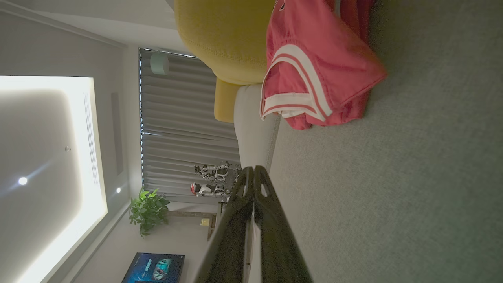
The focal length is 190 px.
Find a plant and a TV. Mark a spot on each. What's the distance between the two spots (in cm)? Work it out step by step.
Plant: pixel (149, 208), depth ≈ 342.8 cm
TV: pixel (154, 267), depth ≈ 269.4 cm
Gap in the image plane ≈ 78.6 cm
Depth gap = 342.8 - 269.4 = 73.4 cm
Distance = sqrt(gap in the image plane^2 + depth gap^2) = sqrt(78.6^2 + 73.4^2) = 107.5 cm
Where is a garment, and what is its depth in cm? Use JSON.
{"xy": [325, 70], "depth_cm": 15.9}
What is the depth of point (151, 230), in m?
3.42
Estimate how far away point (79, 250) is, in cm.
276.2
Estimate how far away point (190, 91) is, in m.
3.65
